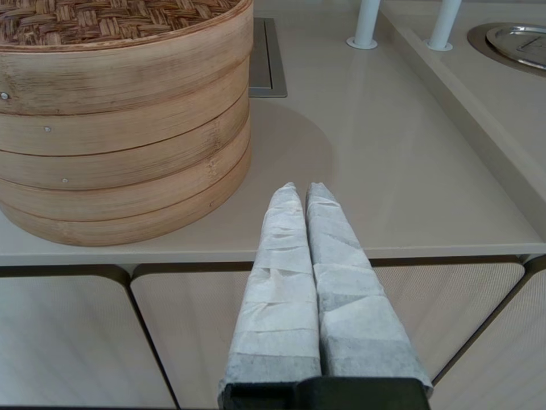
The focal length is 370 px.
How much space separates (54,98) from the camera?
231 mm

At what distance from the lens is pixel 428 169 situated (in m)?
0.414

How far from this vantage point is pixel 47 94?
227mm

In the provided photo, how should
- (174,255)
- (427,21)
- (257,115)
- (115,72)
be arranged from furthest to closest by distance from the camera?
(427,21), (257,115), (174,255), (115,72)

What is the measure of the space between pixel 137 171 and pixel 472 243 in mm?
303

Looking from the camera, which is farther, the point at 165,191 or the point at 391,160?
the point at 391,160

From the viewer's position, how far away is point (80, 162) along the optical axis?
0.862ft

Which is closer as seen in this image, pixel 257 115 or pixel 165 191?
pixel 165 191

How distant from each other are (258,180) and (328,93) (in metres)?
0.216

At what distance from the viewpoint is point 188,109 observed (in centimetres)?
27.3

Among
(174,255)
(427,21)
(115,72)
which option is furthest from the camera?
(427,21)

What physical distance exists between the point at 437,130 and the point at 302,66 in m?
0.238

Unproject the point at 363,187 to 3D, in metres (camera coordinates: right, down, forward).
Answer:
(0.096, -0.019, 0.393)

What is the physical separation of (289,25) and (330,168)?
434 mm

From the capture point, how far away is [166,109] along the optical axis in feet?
0.859

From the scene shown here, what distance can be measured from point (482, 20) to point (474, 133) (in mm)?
540

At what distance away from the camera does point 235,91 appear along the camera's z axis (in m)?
0.306

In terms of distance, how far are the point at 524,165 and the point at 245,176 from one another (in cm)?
28.6

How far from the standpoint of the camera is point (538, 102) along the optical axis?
562 mm

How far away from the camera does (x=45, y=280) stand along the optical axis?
32.8 centimetres

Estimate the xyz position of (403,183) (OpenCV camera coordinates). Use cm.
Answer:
(14.1, -2.3, 39.7)

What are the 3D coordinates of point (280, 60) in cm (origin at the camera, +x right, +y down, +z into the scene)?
(1.2, -24.0, 60.7)
